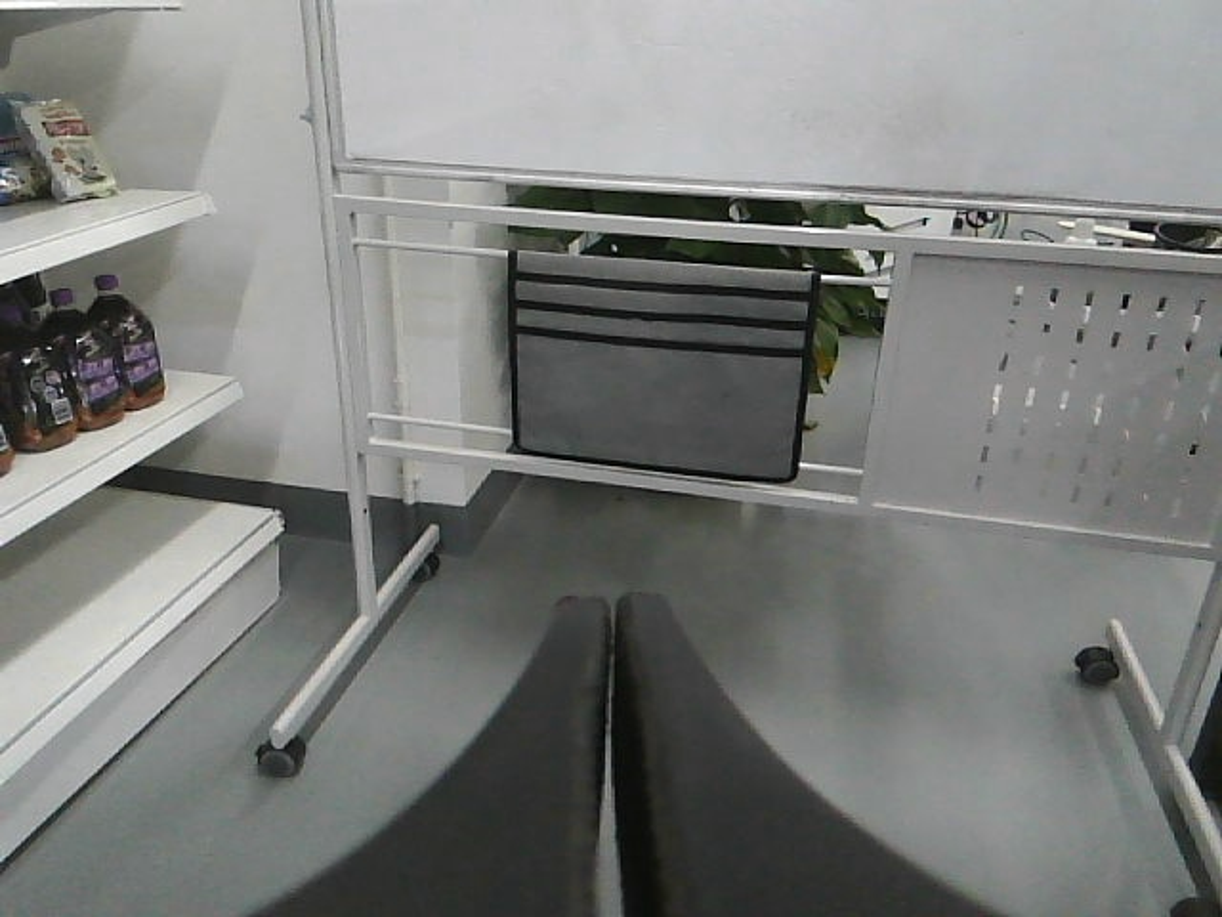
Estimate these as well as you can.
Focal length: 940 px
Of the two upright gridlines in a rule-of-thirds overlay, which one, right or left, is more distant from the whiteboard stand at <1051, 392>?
Left.
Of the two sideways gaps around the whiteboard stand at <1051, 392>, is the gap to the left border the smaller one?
No.
